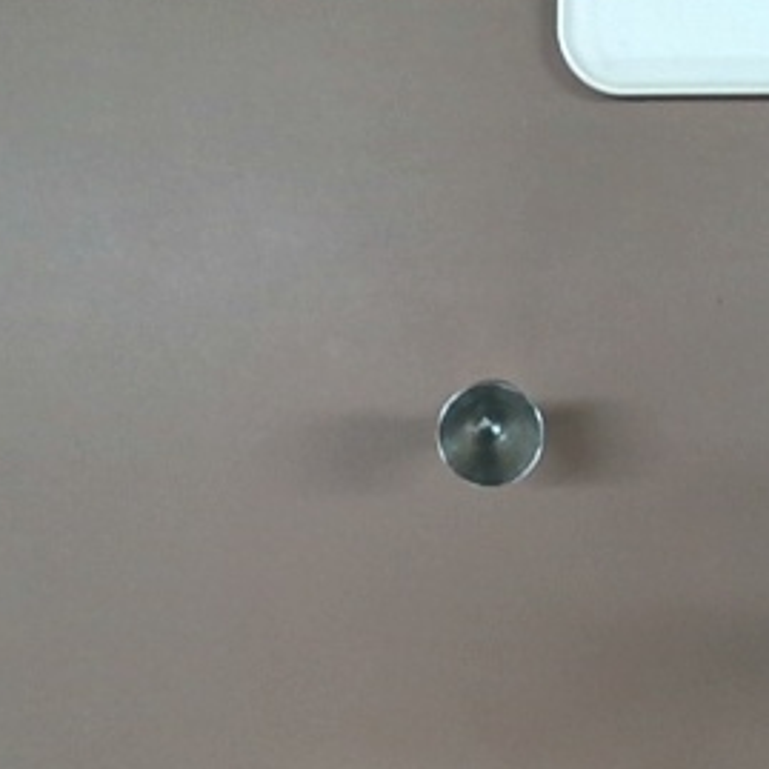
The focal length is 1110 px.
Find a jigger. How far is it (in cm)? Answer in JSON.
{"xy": [490, 433], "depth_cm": 61.0}
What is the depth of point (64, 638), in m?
0.641
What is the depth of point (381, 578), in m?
0.629
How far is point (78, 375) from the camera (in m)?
0.615
